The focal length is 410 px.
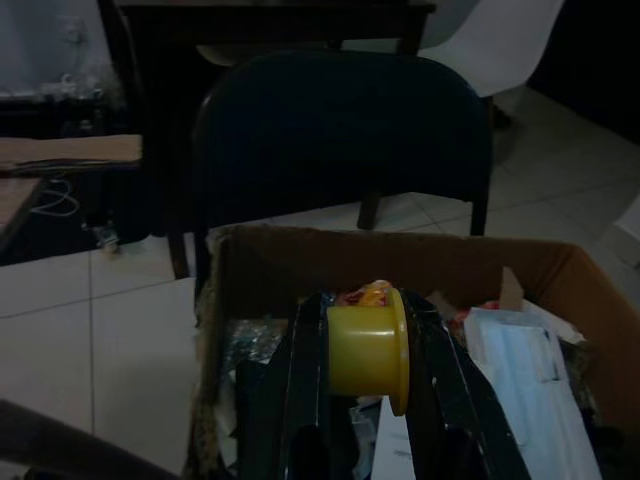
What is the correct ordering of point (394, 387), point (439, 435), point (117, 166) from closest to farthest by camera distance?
1. point (439, 435)
2. point (394, 387)
3. point (117, 166)

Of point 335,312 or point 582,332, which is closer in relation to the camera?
point 335,312

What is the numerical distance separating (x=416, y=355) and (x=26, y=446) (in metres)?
0.467

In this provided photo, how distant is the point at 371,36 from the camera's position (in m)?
0.921

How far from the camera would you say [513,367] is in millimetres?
416

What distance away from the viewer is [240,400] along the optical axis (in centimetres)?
36.0

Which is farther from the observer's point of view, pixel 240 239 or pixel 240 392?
pixel 240 239

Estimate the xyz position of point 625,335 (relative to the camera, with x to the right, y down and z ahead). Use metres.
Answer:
(0.335, 0.106, 0.459)

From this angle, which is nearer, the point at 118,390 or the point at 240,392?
the point at 240,392

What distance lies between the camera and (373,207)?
1293 millimetres

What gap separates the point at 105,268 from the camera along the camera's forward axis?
1113 millimetres

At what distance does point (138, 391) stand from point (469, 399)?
96.0cm

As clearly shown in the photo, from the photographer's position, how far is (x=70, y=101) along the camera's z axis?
1.416 meters

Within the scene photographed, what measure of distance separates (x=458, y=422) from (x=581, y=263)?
54.3 centimetres

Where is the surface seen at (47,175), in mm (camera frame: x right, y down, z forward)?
(-193, -45, 281)

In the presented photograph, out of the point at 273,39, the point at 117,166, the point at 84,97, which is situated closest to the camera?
the point at 117,166

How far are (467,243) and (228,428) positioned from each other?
0.349 meters

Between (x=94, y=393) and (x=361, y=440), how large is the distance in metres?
0.727

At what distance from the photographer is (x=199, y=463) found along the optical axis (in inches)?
11.63

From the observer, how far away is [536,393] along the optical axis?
0.408 metres

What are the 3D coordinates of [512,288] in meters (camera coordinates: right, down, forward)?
(0.239, 0.061, 0.526)

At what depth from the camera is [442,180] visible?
1.909 ft

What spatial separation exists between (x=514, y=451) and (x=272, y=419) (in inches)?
1.51
